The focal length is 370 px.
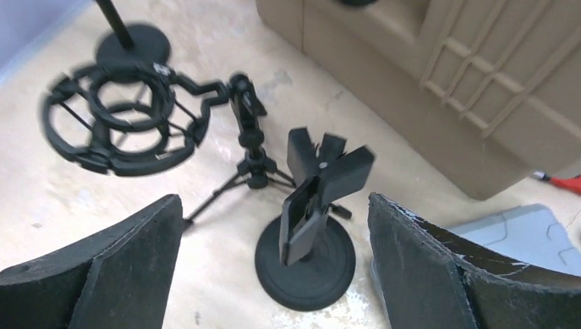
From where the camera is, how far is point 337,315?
0.385 m

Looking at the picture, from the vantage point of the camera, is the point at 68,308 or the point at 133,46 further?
the point at 133,46

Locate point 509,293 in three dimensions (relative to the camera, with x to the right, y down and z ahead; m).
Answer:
(0.038, 0.022, 0.065)

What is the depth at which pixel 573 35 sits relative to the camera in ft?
0.540

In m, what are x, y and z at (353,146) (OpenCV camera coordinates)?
(0.079, -0.023, 0.468)

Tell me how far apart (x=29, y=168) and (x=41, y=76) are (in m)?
0.151

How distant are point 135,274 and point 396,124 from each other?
401mm

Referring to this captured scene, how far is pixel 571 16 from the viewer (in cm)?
16.0

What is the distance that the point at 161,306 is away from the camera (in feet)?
0.408

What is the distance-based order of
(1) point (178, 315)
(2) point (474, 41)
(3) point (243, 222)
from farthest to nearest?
1. (3) point (243, 222)
2. (1) point (178, 315)
3. (2) point (474, 41)

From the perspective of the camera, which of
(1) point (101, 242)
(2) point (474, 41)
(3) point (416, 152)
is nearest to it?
(1) point (101, 242)

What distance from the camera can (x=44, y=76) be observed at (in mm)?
518

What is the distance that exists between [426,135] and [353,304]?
0.200 m

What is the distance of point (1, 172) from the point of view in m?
0.454

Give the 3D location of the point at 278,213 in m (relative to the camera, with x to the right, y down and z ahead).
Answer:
(-0.014, 0.057, 0.432)

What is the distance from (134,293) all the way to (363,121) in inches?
16.39

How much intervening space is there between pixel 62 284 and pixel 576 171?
0.270 m

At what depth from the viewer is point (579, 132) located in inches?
7.86

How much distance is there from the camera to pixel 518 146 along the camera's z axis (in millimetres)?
242

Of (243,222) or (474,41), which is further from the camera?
(243,222)

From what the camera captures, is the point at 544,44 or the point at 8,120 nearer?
the point at 544,44

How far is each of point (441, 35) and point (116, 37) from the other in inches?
18.63

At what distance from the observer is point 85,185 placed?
446 mm
